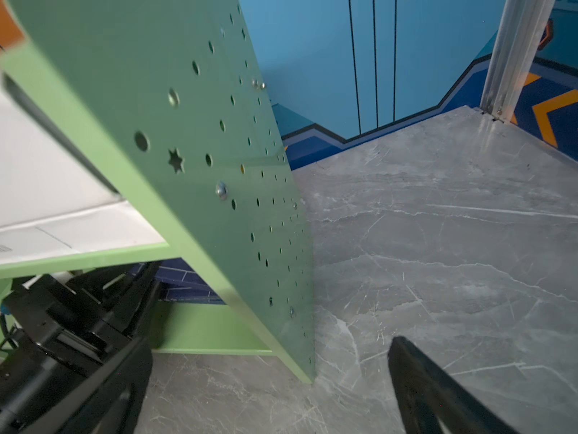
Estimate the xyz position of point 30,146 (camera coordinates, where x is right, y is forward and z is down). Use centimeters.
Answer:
(-7.4, 6.3, -1.9)

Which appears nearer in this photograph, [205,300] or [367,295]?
[205,300]

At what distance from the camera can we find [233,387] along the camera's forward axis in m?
0.32

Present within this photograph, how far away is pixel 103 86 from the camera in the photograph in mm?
63

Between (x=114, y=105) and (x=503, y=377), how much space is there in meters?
0.37

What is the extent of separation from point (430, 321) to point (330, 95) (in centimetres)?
38.9

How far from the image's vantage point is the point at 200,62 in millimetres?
119

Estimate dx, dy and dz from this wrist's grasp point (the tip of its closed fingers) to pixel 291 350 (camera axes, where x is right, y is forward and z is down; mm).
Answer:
(11, 125, 63)

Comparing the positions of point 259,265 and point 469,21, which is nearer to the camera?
point 259,265

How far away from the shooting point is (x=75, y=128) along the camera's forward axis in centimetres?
6.0

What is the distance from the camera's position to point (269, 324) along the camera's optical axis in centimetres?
17.1

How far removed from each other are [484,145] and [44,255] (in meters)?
0.59

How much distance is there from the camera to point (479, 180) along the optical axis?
412mm

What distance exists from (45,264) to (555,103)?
2.272ft

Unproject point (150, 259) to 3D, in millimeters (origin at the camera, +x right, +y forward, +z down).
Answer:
(-66, 110, 19)

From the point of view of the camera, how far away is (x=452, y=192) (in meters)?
0.41

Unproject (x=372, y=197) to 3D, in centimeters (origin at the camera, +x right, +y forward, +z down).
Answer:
(14.7, 44.9, -3.3)

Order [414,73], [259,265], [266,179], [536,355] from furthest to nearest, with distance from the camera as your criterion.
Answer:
[414,73] → [536,355] → [266,179] → [259,265]

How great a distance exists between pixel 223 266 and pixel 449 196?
0.41 metres

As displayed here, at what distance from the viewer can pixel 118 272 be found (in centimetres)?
20.5

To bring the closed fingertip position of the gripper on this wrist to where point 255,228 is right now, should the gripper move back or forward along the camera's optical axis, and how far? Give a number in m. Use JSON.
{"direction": "forward", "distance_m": 0.072}

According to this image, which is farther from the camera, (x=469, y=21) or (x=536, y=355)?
(x=469, y=21)

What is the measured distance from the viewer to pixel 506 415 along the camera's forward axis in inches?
9.79

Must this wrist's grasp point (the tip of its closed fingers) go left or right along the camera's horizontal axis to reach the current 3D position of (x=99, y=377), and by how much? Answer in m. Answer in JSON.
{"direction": "left", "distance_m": 0.047}

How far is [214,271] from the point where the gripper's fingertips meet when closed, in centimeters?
4.0

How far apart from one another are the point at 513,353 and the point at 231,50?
37.6 centimetres

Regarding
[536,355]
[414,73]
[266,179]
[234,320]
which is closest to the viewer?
[266,179]
